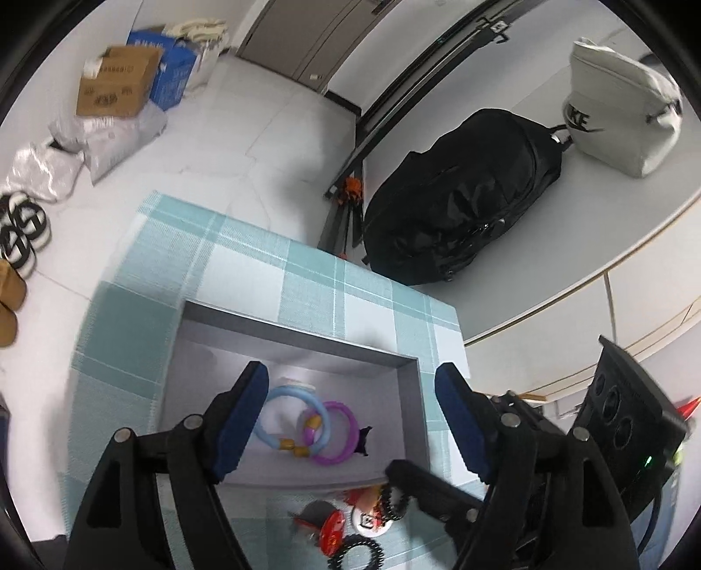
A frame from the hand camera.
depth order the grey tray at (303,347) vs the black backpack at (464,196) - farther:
The black backpack
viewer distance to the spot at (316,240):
37.2 inches
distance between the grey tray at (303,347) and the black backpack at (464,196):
14.4 inches
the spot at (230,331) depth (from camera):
6.3 inches
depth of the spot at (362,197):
43.5 inches
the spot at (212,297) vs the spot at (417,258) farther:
The spot at (417,258)
